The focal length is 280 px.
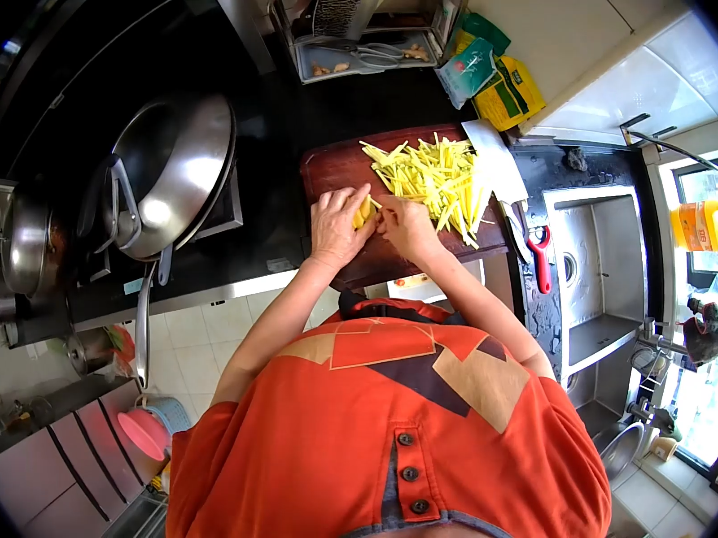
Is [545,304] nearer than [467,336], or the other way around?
[467,336]

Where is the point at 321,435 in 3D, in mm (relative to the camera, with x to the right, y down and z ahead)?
(-30, 131, 188)

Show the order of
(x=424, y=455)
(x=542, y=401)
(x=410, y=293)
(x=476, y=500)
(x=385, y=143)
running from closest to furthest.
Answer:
(x=476, y=500)
(x=424, y=455)
(x=542, y=401)
(x=385, y=143)
(x=410, y=293)

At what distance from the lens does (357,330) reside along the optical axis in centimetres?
27.5

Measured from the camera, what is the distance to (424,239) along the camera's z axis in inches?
14.29

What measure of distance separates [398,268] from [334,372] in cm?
26.6

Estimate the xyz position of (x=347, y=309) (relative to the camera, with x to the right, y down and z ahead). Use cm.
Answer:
(-1.7, 5.7, 39.2)

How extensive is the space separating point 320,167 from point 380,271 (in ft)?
0.701

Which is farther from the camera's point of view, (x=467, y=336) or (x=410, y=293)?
(x=410, y=293)

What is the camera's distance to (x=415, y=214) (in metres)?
0.367

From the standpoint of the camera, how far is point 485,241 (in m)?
0.458

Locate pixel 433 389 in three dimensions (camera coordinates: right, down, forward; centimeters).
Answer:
(6.6, 10.5, 22.0)

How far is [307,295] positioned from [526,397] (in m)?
0.313

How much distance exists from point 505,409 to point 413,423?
0.082 meters

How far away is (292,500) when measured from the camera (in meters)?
0.141

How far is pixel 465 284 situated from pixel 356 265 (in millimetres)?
193

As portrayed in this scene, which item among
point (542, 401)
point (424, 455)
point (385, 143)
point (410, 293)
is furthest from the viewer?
point (410, 293)

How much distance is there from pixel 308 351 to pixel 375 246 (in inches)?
10.04

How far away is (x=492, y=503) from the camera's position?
125 mm

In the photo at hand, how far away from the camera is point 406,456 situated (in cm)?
17.4

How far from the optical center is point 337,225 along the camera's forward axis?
40.7 cm

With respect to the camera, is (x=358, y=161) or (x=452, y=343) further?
(x=358, y=161)

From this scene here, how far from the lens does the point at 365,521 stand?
0.128m
